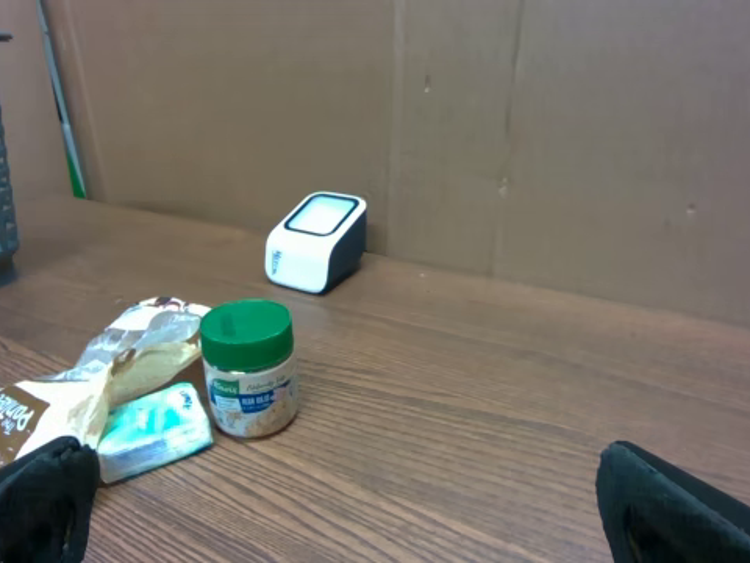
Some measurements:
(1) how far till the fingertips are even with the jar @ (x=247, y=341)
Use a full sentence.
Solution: Along the tool axis, the jar @ (x=247, y=341) sits beyond the tool tip by 221 mm.
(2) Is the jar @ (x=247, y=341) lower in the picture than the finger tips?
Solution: No.
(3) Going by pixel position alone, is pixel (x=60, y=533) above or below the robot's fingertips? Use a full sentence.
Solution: Pixel (x=60, y=533) appears below the robot's fingertips in the picture.
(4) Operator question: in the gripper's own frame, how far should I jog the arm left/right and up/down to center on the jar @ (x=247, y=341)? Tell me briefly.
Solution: Shift 75 mm left and 109 mm down.
